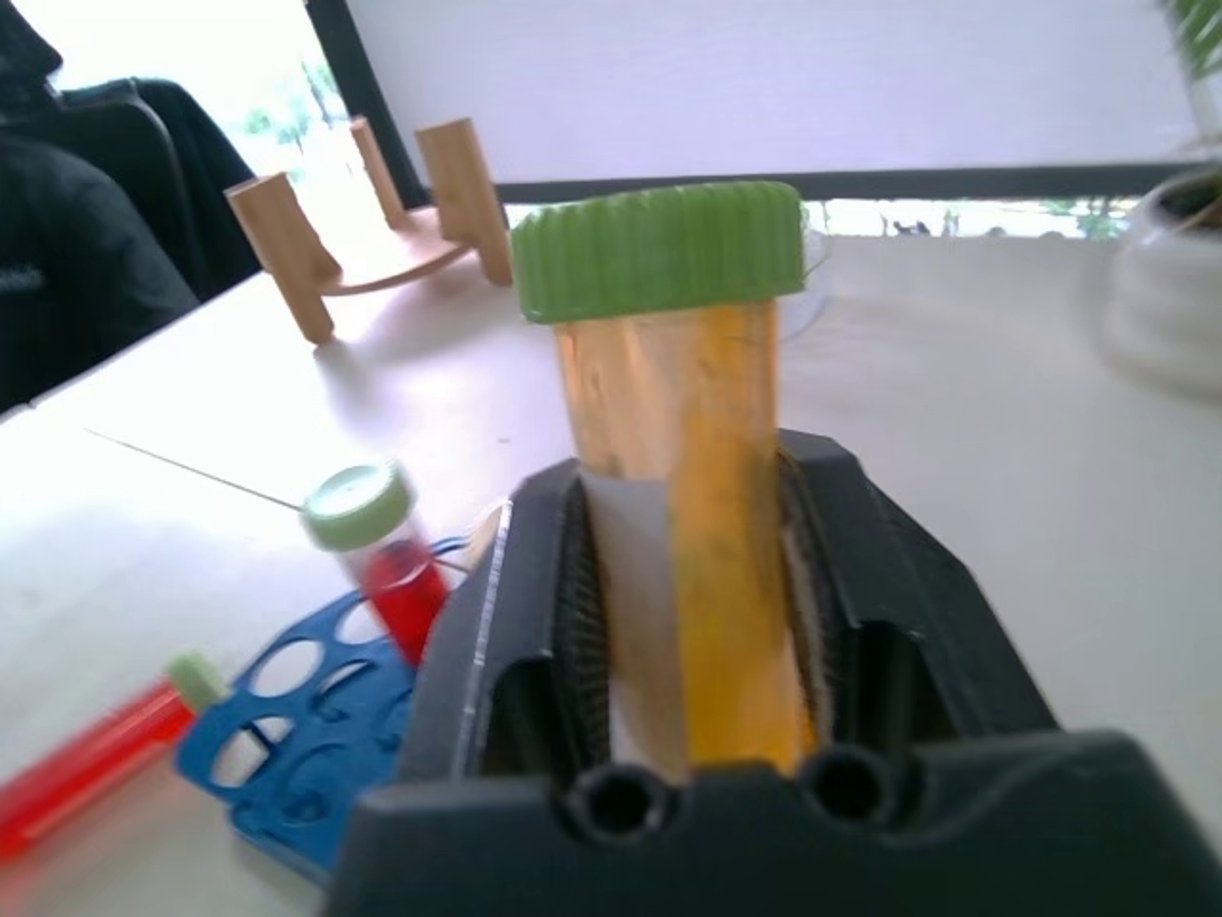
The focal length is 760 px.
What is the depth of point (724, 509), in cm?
8.4
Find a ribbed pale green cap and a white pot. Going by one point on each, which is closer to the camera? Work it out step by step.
Ribbed pale green cap: at (684, 247), depth ≈ 7.3 cm
White pot: at (1180, 352), depth ≈ 33.8 cm
Comparison: 7.3 < 33.8
Closer to the camera: ribbed pale green cap
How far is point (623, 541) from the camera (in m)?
0.09
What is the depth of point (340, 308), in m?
0.66
